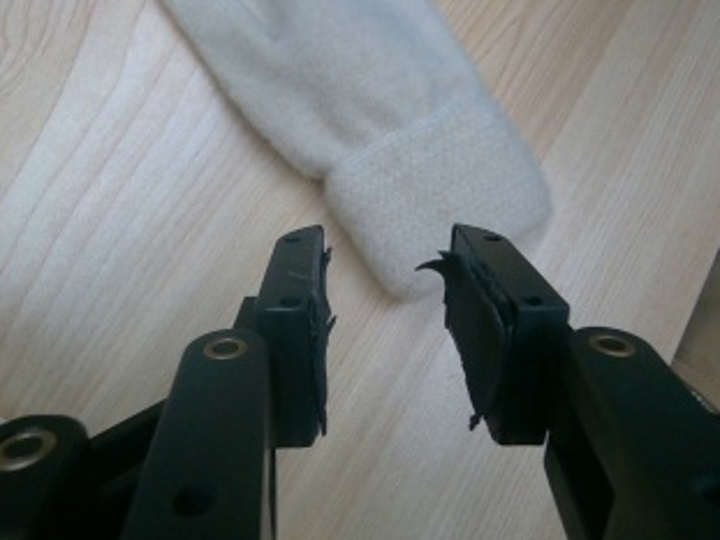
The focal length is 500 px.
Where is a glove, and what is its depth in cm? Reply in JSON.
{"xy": [346, 75], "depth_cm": 17.1}
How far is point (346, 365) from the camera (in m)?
0.176
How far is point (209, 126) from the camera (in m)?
0.184
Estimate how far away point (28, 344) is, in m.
0.161
